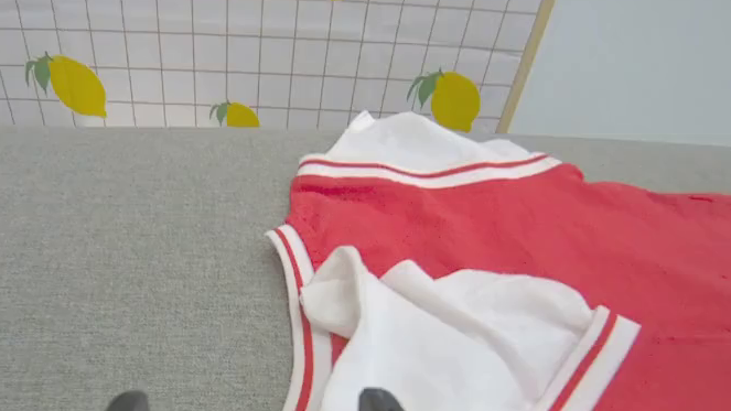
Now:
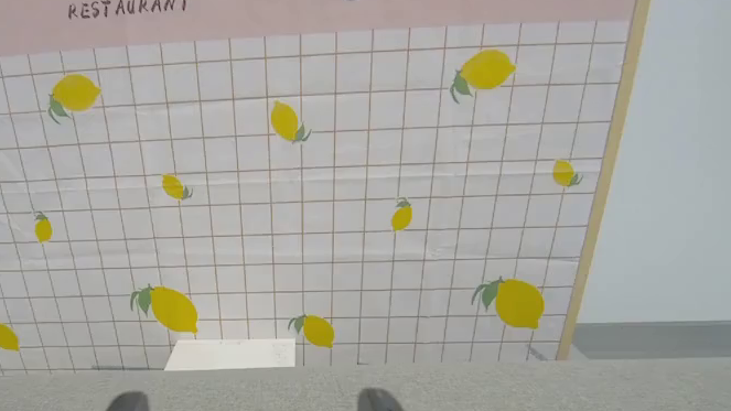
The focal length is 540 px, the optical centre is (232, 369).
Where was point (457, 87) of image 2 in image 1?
out of view
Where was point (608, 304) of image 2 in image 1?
[542, 116]
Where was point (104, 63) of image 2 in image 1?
out of view
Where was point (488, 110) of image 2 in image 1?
out of view
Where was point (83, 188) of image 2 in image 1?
out of view
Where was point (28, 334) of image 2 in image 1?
out of view
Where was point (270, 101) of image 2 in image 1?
out of view
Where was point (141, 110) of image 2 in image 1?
out of view
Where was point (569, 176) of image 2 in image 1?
out of view
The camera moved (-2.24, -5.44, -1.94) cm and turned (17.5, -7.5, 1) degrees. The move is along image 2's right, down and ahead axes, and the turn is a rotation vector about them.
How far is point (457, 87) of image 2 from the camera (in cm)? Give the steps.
In image 1: out of view, so can't triangulate
Estimated depth ~ 74.9 cm
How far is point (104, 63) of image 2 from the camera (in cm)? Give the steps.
In image 1: out of view, so can't triangulate
Estimated depth ~ 77.3 cm
